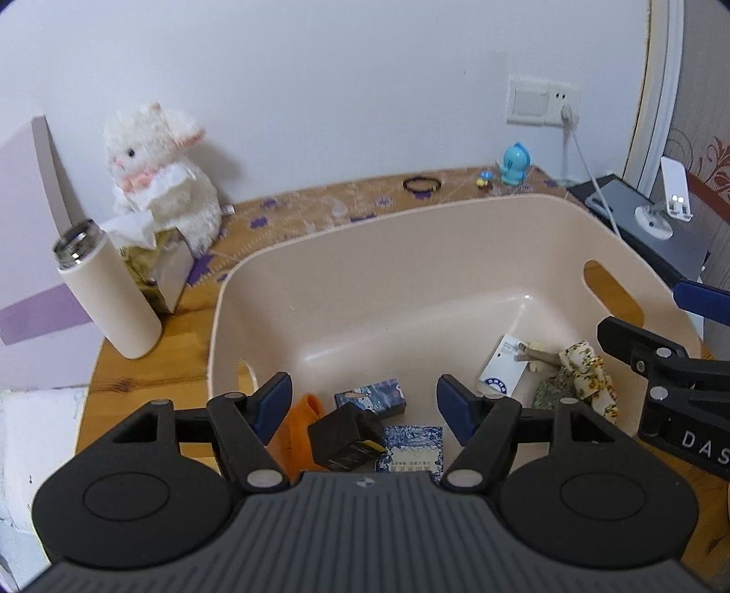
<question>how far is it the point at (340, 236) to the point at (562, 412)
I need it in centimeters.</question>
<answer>Estimated: 18.8 cm.</answer>
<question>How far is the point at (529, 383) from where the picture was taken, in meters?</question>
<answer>It's about 0.254 m away.</answer>
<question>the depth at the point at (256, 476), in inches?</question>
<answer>The point at (256, 476) sits about 2.4 in away.</answer>
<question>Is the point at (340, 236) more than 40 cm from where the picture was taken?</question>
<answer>no</answer>
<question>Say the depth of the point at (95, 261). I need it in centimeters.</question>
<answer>The camera is 23.0 cm from the point at (95, 261).</answer>
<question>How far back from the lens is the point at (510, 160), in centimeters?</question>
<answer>47.9 cm.</answer>
